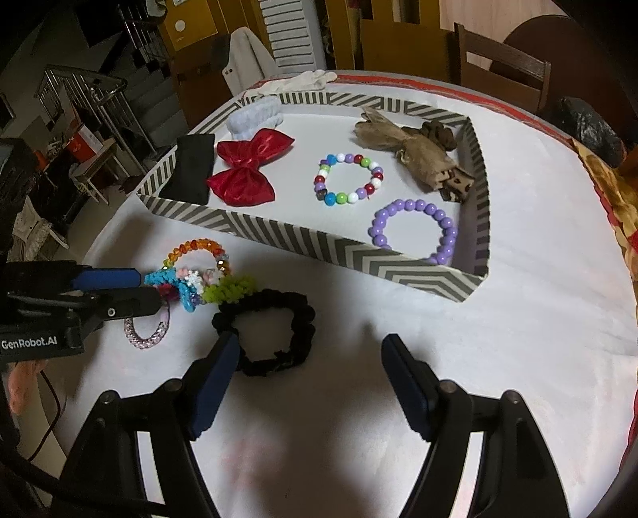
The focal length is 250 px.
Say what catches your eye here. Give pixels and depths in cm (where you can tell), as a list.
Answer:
- purple bead bracelet (412, 231)
- striped tray (302, 245): 16.4 cm
- black scrunchie (271, 330): 15.4 cm

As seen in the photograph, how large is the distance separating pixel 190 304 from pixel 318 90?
16.33 inches

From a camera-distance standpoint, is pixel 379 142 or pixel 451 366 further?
pixel 379 142

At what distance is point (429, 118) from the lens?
0.223 meters

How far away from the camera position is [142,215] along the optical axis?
250 millimetres

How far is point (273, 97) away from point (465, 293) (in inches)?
12.16

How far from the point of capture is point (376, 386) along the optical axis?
0.419ft

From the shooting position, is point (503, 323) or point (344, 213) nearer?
point (503, 323)

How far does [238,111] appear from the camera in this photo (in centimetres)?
23.7

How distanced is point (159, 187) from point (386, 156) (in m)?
0.259

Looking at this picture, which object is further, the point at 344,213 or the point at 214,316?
the point at 344,213

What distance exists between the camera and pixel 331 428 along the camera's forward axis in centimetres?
12.0

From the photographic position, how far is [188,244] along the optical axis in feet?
0.658

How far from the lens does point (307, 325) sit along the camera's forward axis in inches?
5.49

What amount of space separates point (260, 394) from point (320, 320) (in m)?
0.061

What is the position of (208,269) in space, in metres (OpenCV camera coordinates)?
(-0.081, -0.002, 0.186)

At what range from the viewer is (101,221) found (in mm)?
1686

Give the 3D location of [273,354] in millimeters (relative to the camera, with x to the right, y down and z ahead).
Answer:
(-22, 51, 146)
